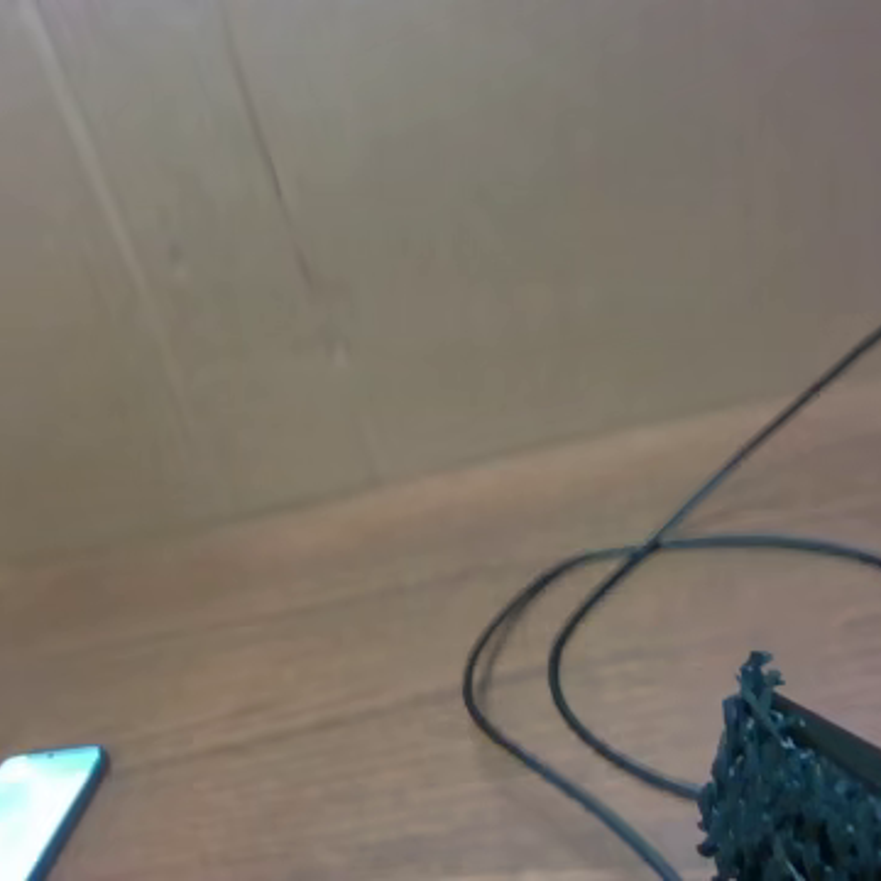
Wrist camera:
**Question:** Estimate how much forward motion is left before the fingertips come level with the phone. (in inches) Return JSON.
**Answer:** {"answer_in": 8.3}

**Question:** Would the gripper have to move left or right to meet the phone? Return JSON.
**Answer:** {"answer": "left"}

